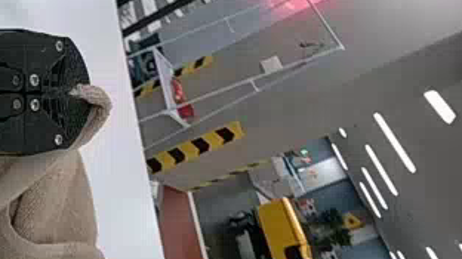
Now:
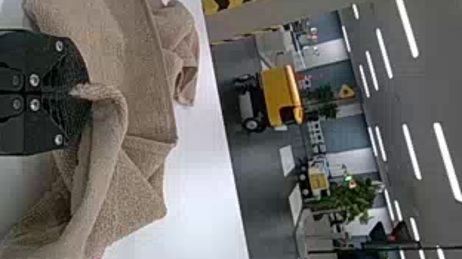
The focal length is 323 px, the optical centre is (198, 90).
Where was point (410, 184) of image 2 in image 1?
out of view
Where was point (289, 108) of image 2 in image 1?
[294, 248]
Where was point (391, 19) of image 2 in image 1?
[377, 137]
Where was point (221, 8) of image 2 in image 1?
[202, 151]
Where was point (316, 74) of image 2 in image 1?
[317, 197]
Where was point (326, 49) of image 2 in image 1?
[322, 169]
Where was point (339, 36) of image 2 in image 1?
[332, 154]
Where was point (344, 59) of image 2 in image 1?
[343, 178]
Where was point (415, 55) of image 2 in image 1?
[412, 170]
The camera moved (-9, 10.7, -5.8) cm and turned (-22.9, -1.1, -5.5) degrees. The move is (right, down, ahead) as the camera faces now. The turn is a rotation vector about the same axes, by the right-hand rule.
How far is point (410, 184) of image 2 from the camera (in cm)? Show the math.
Same point in image 1: out of view, so can't triangulate
Estimated depth: about 831.5 cm
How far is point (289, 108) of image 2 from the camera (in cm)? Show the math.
Same point in image 1: (294, 248)
Lens distortion: small
With the camera's turn undone = (294, 248) rotated by (22.9, 1.1, 5.5) degrees = (282, 116)
Disparity in y = 116 - 108 = 8 px, too small to triangulate
Estimated depth: about 392.9 cm
